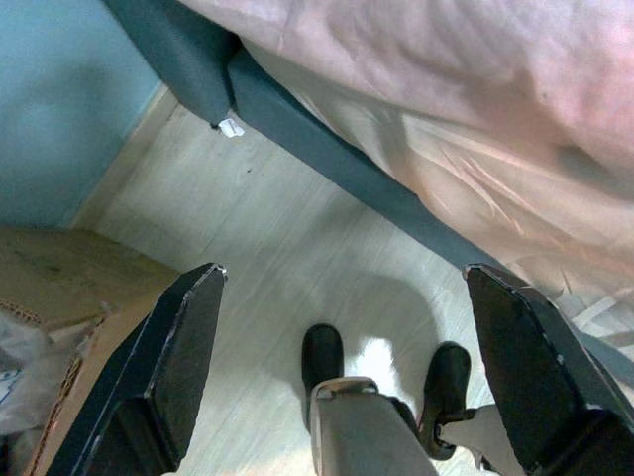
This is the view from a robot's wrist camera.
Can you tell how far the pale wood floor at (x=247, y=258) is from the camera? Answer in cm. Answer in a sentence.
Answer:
The pale wood floor at (x=247, y=258) is at a depth of 65.0 cm.
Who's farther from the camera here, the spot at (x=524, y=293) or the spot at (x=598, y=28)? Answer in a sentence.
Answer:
Of the two, the spot at (x=524, y=293) and the spot at (x=598, y=28), the farther is the spot at (x=598, y=28).
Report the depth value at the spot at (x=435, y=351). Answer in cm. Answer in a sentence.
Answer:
The scene depth at the spot at (x=435, y=351) is 67.0 cm.
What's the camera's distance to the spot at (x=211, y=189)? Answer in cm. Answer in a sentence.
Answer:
In this image, the depth of the spot at (x=211, y=189) is roughly 64.5 cm.
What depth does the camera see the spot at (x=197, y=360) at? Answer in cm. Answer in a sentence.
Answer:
The scene depth at the spot at (x=197, y=360) is 8.8 cm.
